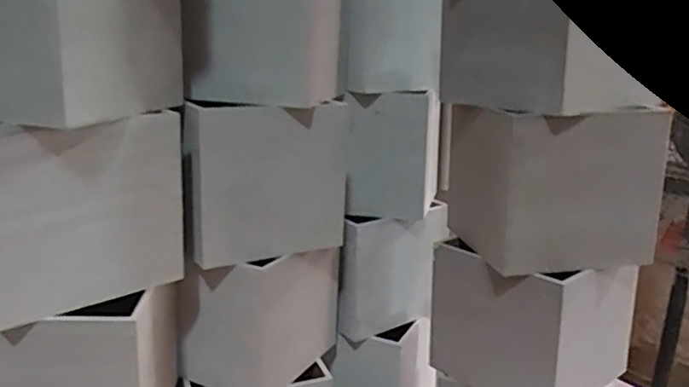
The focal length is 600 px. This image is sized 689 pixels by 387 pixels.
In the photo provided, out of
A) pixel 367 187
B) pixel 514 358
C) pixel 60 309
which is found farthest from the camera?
pixel 367 187

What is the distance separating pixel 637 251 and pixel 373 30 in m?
0.258

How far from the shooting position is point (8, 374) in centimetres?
32.9

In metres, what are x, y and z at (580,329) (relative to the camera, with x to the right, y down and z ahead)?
(0.160, 0.092, 0.403)

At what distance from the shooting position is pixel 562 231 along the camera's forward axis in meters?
0.398

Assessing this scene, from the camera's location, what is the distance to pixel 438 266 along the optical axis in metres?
0.465

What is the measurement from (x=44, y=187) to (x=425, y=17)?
12.58 inches

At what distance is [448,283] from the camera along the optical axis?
0.462 meters

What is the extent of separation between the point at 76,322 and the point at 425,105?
305 millimetres

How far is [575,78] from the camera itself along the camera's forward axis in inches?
14.18

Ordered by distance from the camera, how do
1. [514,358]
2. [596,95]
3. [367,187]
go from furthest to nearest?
[367,187] > [514,358] > [596,95]

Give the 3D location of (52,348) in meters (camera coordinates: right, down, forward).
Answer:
(-0.161, 0.085, 0.328)

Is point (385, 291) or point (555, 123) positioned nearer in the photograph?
point (555, 123)

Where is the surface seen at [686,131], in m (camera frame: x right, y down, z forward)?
(0.725, -0.131, 1.261)

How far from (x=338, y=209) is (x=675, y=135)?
1.095 metres

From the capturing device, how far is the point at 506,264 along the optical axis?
1.294 ft

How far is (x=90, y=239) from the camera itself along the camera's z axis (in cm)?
33.8

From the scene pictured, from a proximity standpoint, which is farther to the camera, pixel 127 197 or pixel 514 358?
pixel 514 358

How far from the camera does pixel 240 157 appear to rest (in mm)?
389

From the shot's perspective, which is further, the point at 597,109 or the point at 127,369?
the point at 597,109

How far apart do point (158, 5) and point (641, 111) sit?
1.014ft

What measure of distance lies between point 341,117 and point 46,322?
22.4cm

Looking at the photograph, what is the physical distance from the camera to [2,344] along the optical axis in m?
0.321
